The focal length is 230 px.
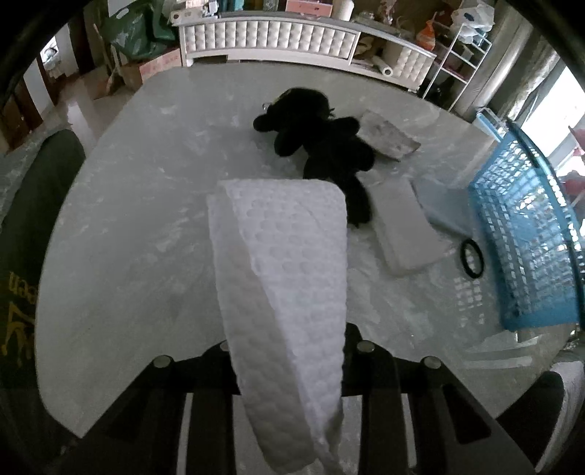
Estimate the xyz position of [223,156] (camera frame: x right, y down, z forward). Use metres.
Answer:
(-0.072, -0.089, 0.208)

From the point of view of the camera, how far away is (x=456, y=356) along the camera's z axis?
0.156m

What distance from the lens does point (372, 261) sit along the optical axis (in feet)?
0.602

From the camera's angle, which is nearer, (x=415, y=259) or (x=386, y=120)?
(x=415, y=259)

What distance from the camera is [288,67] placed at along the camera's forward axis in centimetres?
31.7

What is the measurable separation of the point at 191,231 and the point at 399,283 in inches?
7.19

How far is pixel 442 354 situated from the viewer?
156mm

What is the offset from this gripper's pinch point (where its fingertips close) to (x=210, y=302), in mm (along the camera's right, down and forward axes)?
(-62, 8, 22)

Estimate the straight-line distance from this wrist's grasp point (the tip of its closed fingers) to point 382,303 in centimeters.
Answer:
8.3

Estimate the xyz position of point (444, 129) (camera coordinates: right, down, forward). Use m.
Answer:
(0.286, -0.219, 0.316)

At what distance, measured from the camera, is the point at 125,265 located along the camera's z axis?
0.495 feet

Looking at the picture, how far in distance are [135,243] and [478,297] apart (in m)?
0.351

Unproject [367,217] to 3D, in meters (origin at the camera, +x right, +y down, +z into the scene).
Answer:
(0.064, -0.023, 0.189)

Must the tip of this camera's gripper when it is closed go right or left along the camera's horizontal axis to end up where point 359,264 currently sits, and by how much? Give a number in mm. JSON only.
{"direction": "right", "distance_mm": 54}

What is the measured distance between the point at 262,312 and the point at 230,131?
0.232 metres

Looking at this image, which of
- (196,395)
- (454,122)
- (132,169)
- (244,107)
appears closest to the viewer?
(196,395)

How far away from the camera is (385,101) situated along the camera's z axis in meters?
0.309

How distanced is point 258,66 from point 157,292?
39.4cm

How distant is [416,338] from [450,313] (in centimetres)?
5.0

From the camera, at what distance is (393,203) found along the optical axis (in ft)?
0.694

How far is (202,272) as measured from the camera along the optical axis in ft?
0.527

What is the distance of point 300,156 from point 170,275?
6.62 inches

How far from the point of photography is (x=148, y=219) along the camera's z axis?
0.559 feet

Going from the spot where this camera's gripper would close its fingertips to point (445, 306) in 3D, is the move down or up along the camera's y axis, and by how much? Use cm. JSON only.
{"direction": "down", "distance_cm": 2.5}

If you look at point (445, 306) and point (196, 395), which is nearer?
point (196, 395)

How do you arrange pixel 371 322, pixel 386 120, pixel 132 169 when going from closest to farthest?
pixel 371 322
pixel 132 169
pixel 386 120

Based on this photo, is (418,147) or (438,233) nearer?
(438,233)
